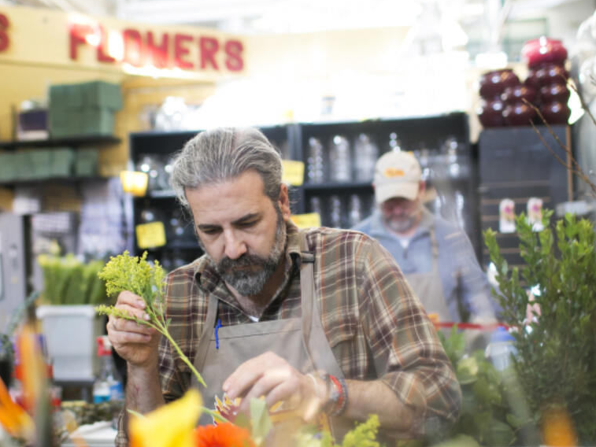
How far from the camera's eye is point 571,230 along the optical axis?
2.11m

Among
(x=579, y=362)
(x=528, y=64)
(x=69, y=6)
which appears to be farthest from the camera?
(x=69, y=6)

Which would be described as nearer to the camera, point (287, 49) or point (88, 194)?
point (287, 49)

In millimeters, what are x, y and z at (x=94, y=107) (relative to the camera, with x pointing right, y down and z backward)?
(-1962, -1121, -6974)

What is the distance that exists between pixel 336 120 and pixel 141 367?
417 cm

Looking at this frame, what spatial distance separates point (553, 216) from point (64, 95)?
189 inches

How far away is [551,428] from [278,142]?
5393 mm

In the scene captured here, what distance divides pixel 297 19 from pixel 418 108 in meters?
4.24

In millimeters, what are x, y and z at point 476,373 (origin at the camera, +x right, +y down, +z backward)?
(497, 419, -2041)

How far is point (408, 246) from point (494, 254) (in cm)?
157

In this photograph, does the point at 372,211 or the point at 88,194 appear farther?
the point at 88,194

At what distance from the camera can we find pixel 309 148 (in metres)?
5.58

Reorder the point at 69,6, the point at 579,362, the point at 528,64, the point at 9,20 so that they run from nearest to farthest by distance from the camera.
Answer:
the point at 579,362 → the point at 528,64 → the point at 9,20 → the point at 69,6

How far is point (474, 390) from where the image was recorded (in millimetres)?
1972

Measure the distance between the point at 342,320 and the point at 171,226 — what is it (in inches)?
163

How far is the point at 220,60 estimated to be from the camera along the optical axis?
585 cm

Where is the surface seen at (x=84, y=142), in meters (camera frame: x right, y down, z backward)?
(-2.21, -0.83, -7.46)

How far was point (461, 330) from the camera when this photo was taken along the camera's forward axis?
279 cm

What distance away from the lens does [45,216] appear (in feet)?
23.2

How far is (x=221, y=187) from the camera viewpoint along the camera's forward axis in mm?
1592

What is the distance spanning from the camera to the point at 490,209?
450 centimetres

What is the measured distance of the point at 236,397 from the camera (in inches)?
41.5
